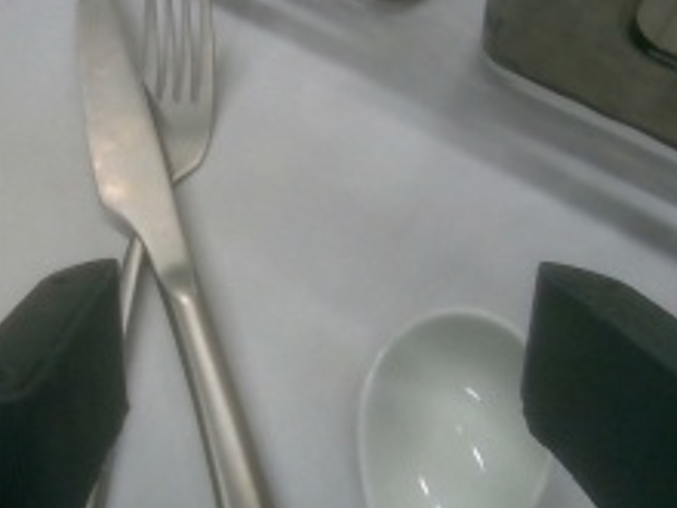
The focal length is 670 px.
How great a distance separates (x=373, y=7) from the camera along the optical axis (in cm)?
20.2

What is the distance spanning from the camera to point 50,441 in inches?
2.66

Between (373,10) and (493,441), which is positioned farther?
(373,10)

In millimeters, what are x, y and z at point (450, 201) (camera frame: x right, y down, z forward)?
(29, -14, 182)

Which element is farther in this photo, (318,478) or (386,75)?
(386,75)

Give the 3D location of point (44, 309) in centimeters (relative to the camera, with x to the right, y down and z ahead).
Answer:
(-3.7, 0.7, 8.0)

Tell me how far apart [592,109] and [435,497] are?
0.348ft

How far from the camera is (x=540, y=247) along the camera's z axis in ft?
0.576

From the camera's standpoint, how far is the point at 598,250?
0.569ft

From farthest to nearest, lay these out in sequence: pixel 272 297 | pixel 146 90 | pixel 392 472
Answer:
pixel 146 90
pixel 272 297
pixel 392 472

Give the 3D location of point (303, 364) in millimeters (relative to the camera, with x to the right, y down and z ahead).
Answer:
(-9, 29, 173)

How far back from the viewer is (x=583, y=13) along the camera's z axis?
151mm

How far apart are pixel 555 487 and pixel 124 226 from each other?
0.431 feet

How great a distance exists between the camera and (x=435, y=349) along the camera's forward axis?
153mm

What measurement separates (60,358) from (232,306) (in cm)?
10.9

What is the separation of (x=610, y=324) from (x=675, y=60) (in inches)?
3.54

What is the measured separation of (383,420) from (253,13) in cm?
13.0

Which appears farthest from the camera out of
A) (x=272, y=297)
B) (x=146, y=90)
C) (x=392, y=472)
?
(x=146, y=90)

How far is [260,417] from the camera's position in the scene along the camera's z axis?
0.170 metres

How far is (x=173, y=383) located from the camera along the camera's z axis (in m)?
0.176

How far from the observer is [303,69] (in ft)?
0.655

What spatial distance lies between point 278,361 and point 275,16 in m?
0.106

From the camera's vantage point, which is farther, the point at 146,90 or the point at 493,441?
the point at 146,90
